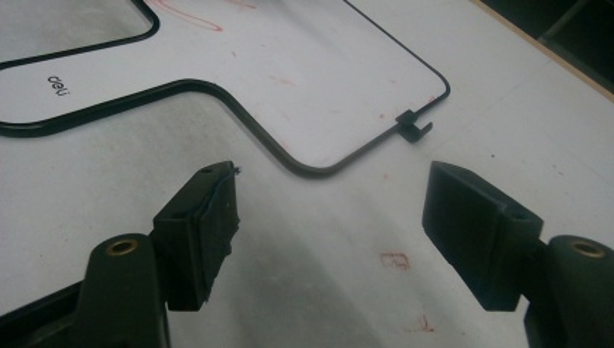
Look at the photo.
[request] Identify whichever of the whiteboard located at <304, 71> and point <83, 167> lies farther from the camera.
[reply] It's the whiteboard located at <304, 71>.
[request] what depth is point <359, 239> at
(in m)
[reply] Maybe 0.140 metres.
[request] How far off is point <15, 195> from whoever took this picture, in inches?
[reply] Looks like 4.3 inches.
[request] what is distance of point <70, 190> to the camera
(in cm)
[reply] Somewhere near 11.6 centimetres.
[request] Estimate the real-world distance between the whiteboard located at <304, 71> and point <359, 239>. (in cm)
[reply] Estimated: 10.8 centimetres.
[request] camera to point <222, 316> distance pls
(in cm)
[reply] 10.7 centimetres, roughly.
